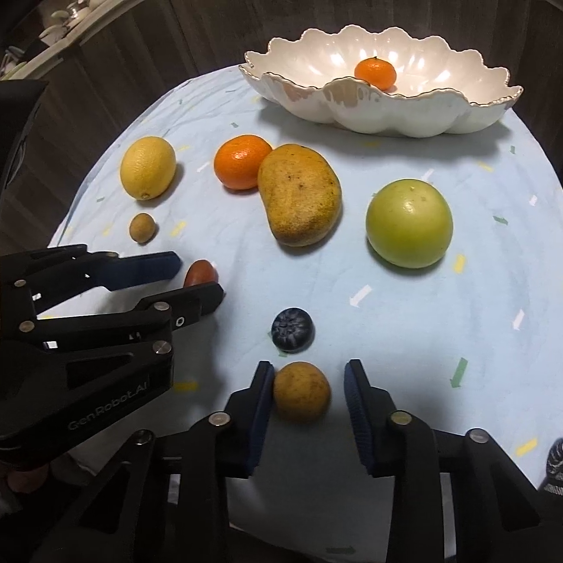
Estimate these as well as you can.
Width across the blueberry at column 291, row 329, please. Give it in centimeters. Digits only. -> 2.1
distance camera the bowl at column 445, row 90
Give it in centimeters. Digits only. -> 10.9
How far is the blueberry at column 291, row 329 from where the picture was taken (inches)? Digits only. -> 4.9
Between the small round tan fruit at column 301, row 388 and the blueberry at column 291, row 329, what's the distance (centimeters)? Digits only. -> 3.0
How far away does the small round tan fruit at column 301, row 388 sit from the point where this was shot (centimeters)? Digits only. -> 10.6
